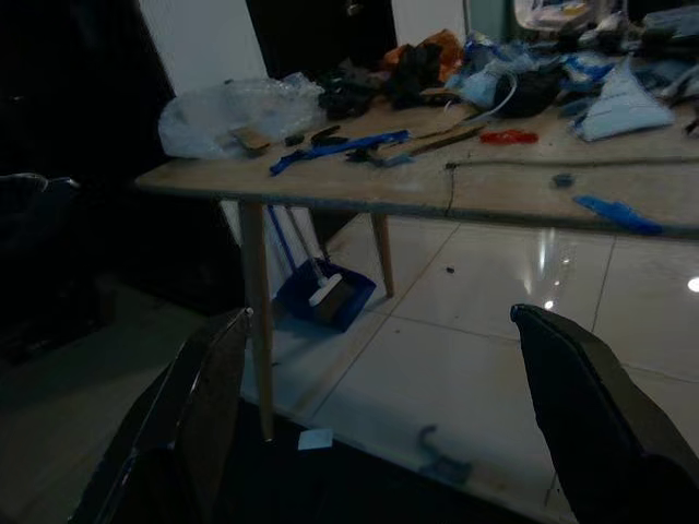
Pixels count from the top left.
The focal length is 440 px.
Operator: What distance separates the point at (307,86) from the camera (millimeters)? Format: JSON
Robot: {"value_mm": 743}
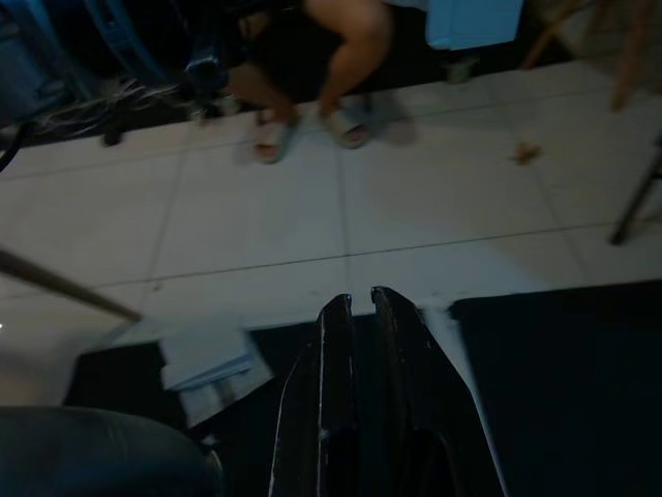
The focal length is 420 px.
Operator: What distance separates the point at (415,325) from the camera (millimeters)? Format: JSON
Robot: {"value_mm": 86}
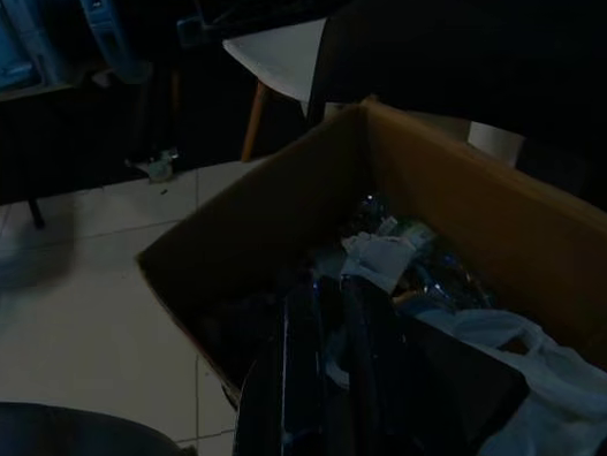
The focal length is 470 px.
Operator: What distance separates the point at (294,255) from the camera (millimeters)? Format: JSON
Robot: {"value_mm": 544}
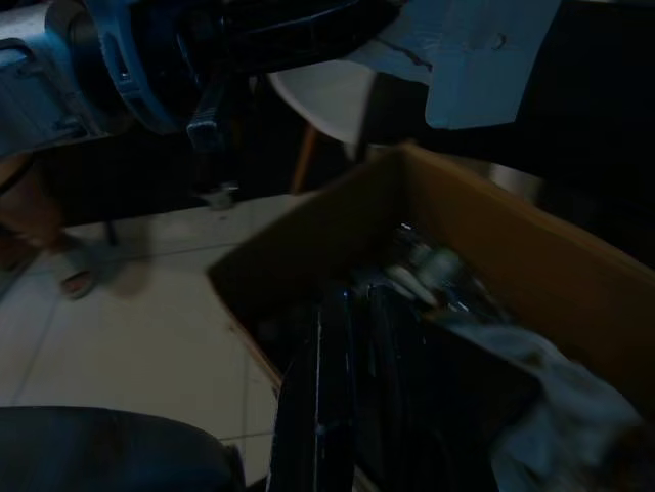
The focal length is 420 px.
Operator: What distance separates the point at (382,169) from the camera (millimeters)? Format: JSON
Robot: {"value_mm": 503}
